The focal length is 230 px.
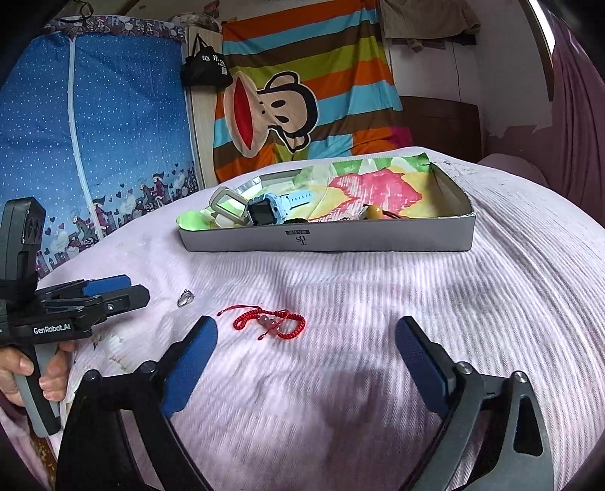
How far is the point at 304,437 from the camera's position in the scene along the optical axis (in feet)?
0.305

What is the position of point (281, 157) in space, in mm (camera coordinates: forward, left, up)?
(1346, 139, 603)

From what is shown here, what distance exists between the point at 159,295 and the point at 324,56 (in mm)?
1795

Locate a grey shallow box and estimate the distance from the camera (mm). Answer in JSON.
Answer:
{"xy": [340, 240], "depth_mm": 204}

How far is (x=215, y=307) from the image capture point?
0.193m

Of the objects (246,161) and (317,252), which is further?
(246,161)

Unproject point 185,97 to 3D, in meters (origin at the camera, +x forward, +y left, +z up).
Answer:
(1.050, 0.727, 0.969)

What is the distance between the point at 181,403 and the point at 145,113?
1266mm

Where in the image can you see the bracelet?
(270,322)

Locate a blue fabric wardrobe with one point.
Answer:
(95, 132)

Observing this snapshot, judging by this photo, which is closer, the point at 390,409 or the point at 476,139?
the point at 390,409

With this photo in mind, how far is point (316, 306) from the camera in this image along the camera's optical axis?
171mm

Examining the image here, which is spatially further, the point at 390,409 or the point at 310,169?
the point at 310,169

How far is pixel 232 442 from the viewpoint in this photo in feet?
0.293

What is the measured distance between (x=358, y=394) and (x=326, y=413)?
20mm

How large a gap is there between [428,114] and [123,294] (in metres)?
1.806

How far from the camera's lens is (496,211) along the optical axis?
19.6 centimetres

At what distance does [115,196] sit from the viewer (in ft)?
2.383

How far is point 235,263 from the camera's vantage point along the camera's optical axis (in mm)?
245

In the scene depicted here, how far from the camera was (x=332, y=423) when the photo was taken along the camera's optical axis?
0.097 meters
